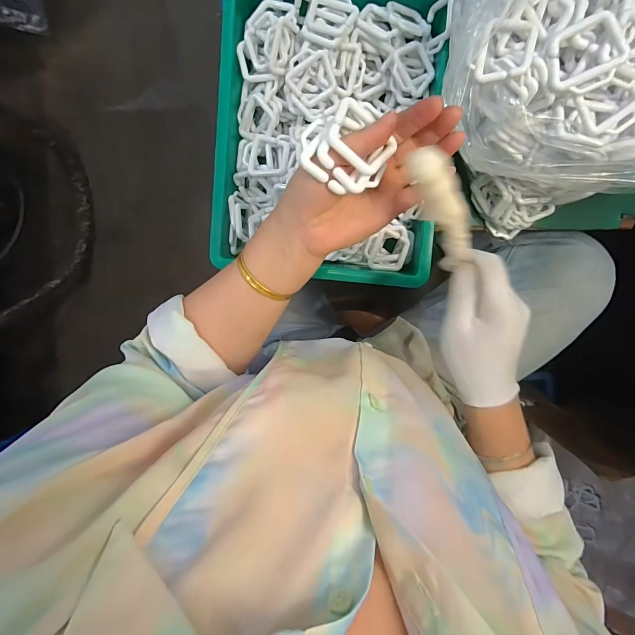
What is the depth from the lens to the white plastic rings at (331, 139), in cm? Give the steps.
Edge pixels: (378, 111), (320, 182)
Physical span across the line of sight ~ 7.0 cm
Span in the image = sqrt((378 - 320)**2 + (182 - 111)**2) = 92 px
Focal length ~ 340 px
Distance from the camera = focal length * physical span / span in the image = 340 * 7.0 / 92 = 25.9 cm
